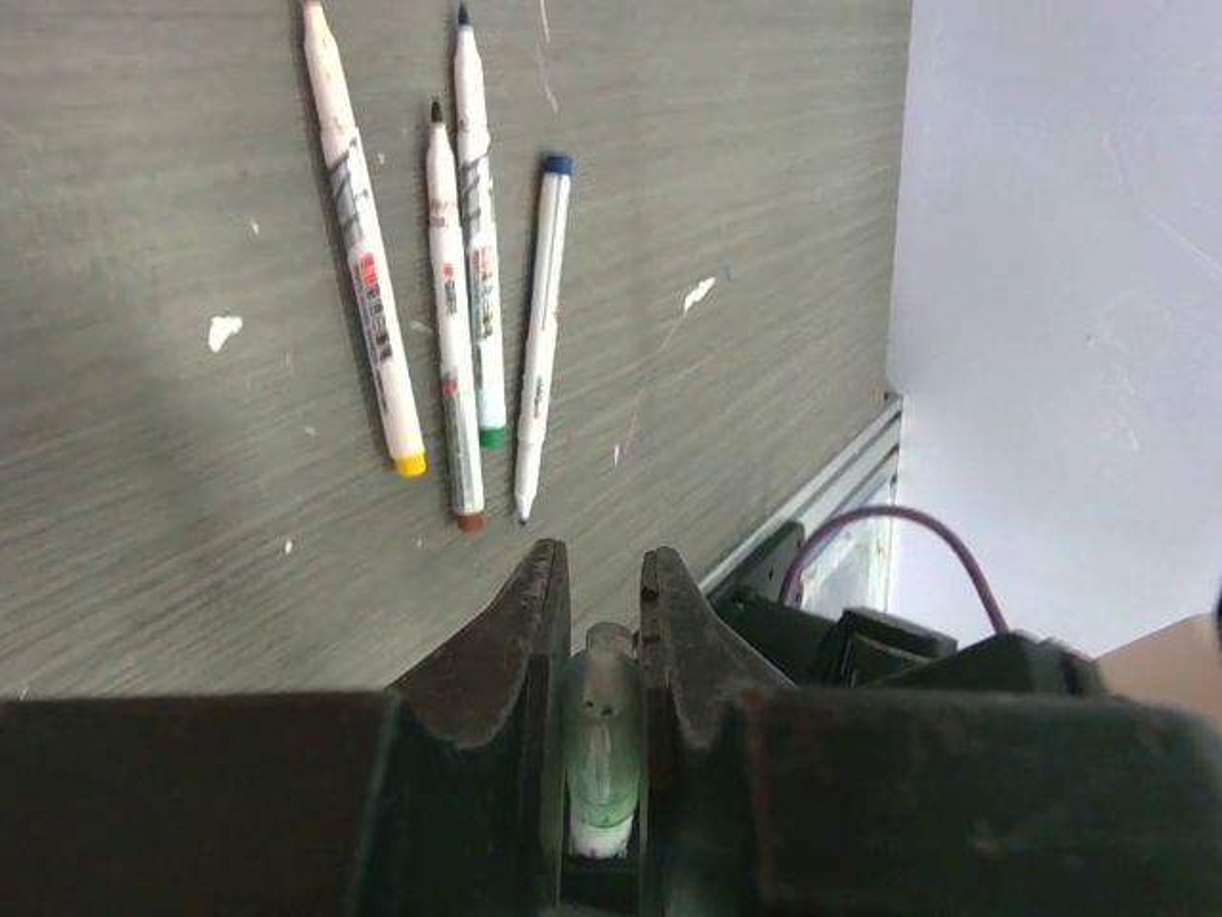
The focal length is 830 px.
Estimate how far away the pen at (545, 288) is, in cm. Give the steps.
Physical span: about 13.0 cm
Opposite edges: (524, 524), (558, 153)
Apparent span = sqrt((558 - 524)^2 + (524 - 153)^2) = 373 px
Distance = focal length * physical span / apparent span = 830 * 13.0 / 373 = 28.9 cm
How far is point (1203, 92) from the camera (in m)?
0.481
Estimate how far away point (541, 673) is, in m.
0.090
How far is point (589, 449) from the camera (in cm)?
33.9
